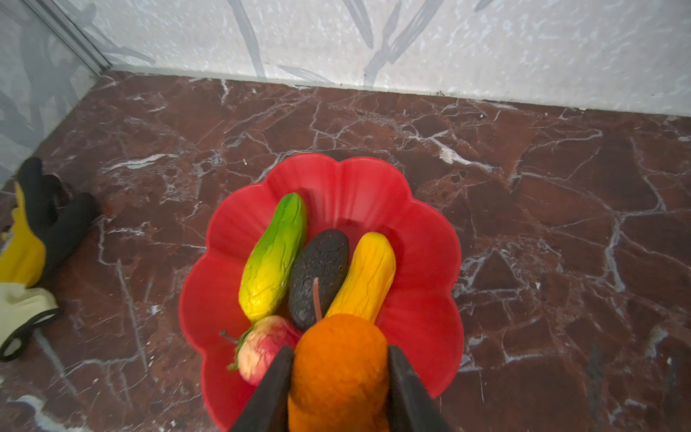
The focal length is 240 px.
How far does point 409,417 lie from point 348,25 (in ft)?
1.372

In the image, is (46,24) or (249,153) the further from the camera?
(46,24)

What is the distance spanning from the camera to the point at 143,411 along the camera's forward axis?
0.237 m

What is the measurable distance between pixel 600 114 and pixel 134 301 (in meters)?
0.619

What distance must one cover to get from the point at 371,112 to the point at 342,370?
13.71 inches

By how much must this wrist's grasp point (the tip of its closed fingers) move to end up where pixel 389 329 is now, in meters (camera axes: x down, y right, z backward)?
(0.050, 0.052, -0.138)

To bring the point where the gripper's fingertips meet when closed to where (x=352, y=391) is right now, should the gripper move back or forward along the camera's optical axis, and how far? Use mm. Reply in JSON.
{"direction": "back", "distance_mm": 18}

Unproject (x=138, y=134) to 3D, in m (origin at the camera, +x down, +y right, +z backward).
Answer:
(-0.131, -0.333, -0.408)

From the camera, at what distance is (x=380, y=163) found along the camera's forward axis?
10.28 inches

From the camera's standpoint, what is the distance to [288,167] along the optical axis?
0.279 meters

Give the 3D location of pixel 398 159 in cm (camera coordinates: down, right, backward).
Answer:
(-7.1, 8.2, -32.3)

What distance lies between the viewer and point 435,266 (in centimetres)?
22.2

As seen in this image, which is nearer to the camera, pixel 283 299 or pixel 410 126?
pixel 283 299

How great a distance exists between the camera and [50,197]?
335 millimetres

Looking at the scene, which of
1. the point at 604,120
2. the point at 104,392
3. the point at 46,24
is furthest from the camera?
the point at 46,24

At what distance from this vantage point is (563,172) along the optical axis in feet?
0.946

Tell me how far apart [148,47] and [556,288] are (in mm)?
736

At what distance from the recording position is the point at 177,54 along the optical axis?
47.2 centimetres

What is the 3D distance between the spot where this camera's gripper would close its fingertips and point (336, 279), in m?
0.133

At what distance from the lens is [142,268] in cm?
30.3

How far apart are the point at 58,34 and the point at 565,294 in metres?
0.877

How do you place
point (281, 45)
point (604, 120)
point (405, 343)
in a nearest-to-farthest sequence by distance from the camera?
point (405, 343), point (604, 120), point (281, 45)

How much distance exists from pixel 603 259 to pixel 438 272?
7.09 inches

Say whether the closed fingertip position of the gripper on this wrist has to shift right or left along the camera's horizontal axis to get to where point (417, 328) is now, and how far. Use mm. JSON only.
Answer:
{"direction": "right", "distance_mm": 73}

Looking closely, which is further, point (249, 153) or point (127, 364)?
point (249, 153)

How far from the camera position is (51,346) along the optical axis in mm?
275

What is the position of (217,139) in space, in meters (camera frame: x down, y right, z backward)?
(-0.114, -0.186, -0.380)
